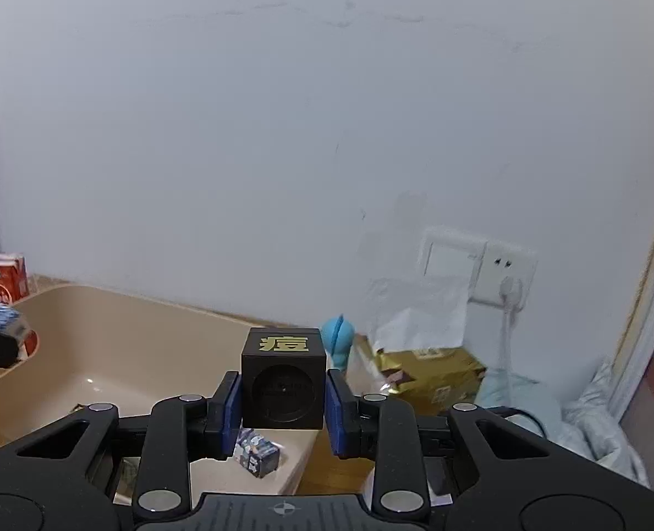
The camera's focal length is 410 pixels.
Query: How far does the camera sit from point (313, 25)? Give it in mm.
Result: 483 mm
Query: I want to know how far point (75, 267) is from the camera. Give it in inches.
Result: 24.7 in
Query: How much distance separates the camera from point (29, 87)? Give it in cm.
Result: 53.2 cm
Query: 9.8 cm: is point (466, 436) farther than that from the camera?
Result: no
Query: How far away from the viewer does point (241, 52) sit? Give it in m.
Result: 0.503 m
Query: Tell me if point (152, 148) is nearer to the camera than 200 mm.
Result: no
